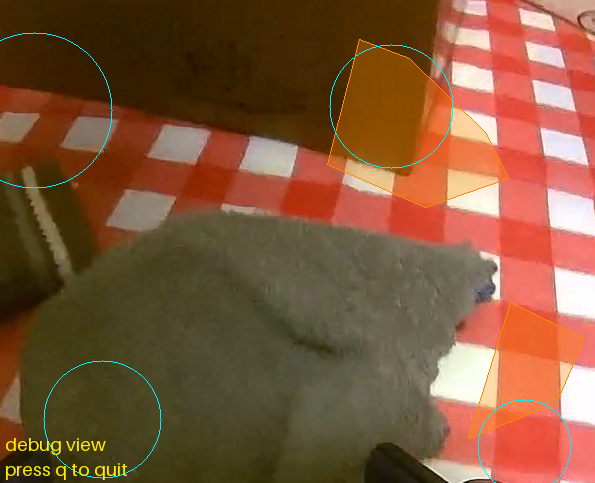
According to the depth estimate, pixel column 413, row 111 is 0.286 meters from the camera.
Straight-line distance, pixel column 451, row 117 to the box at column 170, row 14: 0.168 meters.
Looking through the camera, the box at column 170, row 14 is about 0.292 meters away.
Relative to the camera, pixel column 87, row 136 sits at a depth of 0.339 meters.
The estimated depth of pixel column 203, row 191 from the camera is 0.309 meters.
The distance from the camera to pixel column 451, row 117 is 0.353 meters.
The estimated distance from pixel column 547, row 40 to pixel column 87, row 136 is 0.335 meters.
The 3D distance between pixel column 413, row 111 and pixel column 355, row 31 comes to 0.047 meters.
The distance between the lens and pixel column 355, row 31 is 0.265 meters.
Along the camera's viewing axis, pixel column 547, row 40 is 0.425 meters out.
